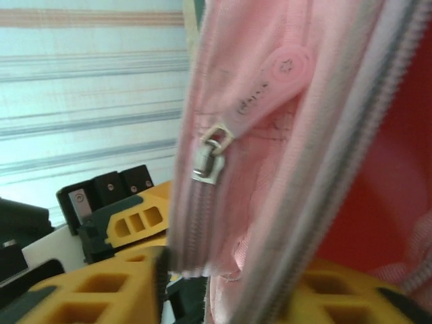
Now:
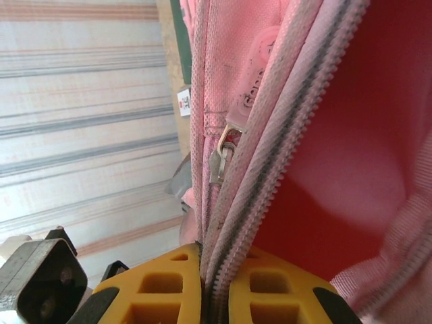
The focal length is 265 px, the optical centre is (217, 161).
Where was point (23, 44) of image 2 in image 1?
[60, 49]
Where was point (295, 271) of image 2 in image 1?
on the gripper
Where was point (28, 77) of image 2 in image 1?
[62, 79]
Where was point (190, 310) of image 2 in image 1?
on the gripper
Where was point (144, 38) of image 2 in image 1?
[170, 43]
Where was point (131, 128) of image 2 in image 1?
[154, 129]
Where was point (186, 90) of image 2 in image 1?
hidden
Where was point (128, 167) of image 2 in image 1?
[150, 165]
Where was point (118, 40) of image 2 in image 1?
[145, 45]
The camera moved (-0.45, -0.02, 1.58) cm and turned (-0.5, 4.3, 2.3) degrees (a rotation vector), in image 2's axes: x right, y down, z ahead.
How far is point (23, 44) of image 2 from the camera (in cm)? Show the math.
In image 1: (60, 49)
Lens distortion: small
Without the rotation = (60, 49) rotated by (0.5, -4.3, -2.3) degrees = (26, 48)
Shift in y = 48 − 44 = 4 px, too small to triangulate
Estimated depth ≈ 51.5 cm
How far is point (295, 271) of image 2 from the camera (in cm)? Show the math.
In image 1: it moves with the camera, so can't triangulate
Estimated depth ≈ 7.2 cm
